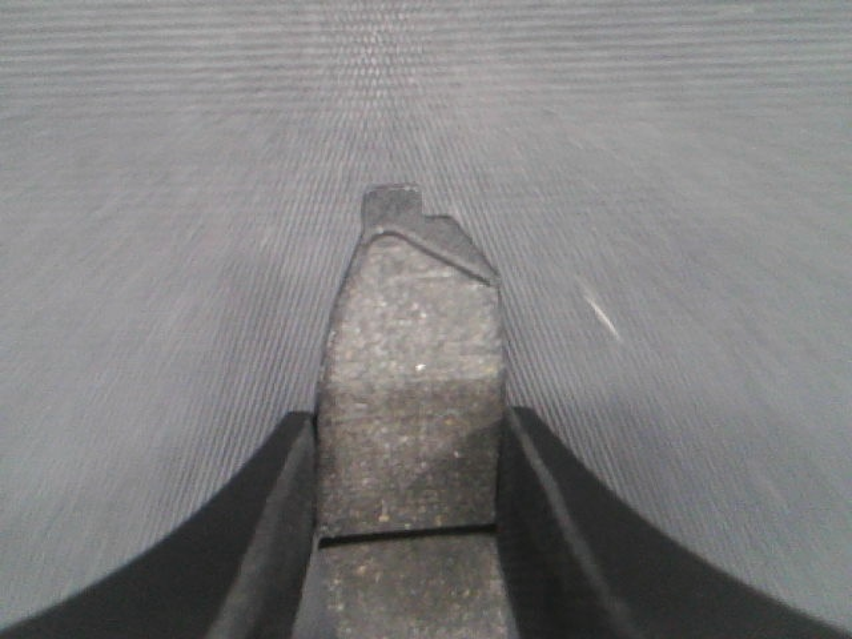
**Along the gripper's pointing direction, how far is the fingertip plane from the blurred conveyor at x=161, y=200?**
Still 2.0 inches.

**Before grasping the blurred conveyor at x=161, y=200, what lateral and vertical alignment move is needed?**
About 2.3 inches to the left and 1.4 inches up.

